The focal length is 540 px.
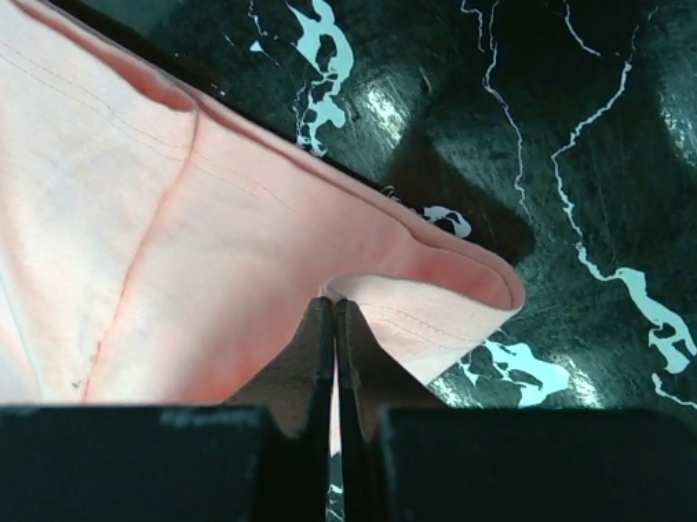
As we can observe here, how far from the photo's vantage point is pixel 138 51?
0.180 m

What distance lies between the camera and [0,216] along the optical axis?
0.237 metres

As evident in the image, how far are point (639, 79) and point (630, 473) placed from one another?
0.448 ft

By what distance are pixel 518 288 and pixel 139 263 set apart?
0.165 metres

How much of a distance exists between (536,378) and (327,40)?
0.153 metres

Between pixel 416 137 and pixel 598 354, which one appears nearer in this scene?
pixel 416 137

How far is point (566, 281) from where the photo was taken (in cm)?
18.6

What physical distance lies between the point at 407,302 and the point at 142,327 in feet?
0.521

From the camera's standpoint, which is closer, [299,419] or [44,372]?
[299,419]

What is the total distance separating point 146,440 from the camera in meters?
0.033

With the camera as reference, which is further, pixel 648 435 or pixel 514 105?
pixel 514 105

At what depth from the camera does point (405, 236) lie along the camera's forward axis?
0.190 meters

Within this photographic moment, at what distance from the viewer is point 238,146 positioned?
0.188 metres

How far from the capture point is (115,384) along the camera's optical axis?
32.9cm

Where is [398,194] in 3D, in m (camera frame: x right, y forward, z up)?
(0.017, 0.185, 0.023)

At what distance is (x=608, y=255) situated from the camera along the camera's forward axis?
17.5cm

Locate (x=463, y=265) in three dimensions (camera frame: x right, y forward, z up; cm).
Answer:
(4.0, 18.9, -0.1)

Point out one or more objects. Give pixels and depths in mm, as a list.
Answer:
- folded hem (446, 303): 187 mm
